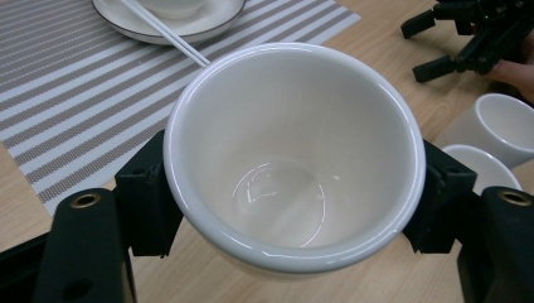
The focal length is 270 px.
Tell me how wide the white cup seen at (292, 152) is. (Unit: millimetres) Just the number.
74
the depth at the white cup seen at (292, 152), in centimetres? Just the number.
12.9
